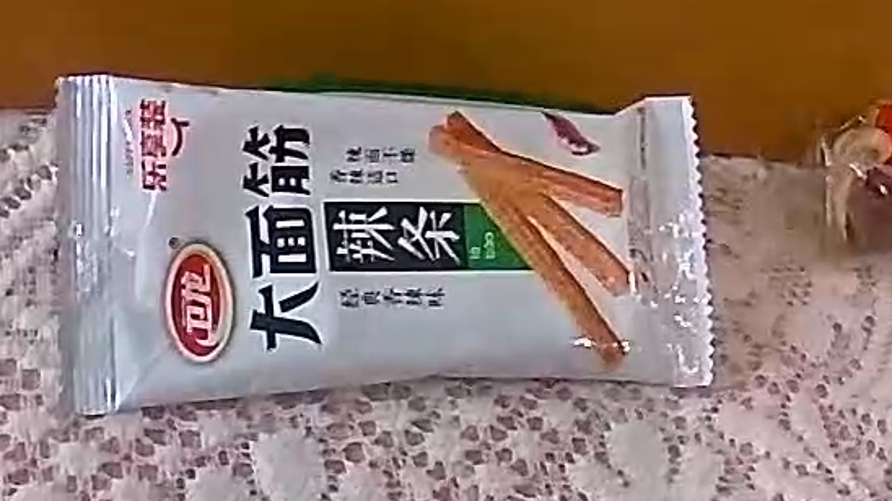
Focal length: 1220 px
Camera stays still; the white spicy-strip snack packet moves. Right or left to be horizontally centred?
Right
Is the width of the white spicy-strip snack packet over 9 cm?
No
